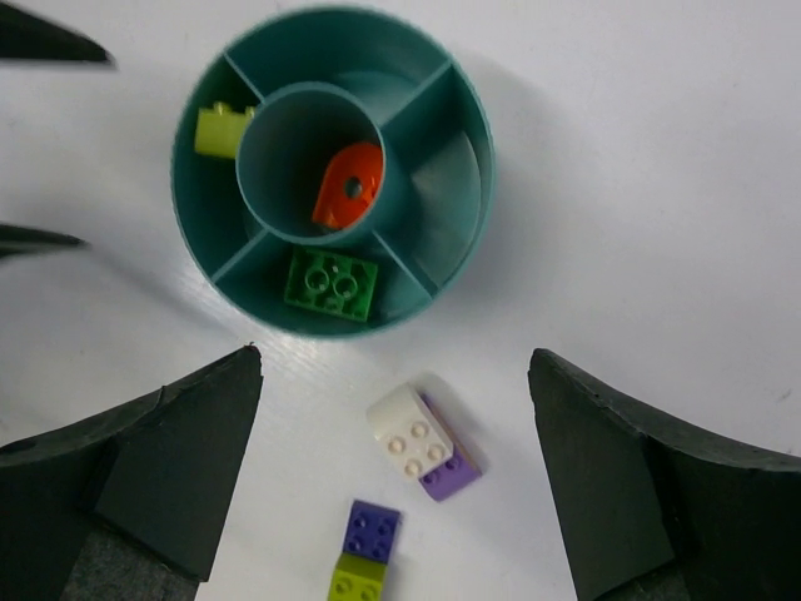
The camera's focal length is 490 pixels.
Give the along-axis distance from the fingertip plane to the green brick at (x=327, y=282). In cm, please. 9.7 cm more.
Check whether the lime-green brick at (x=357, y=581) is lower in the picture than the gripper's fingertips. Yes.
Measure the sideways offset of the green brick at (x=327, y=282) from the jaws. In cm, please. Should be 4.1 cm left.
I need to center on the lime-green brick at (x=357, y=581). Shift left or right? The lime-green brick at (x=357, y=581)? left.
